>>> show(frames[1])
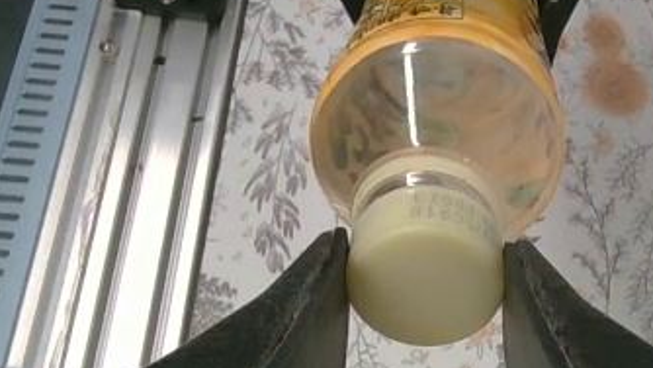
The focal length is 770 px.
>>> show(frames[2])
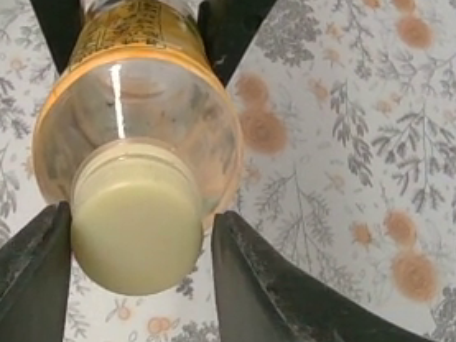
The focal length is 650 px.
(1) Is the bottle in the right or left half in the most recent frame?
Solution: left
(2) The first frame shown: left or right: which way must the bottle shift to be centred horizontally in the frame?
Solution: left
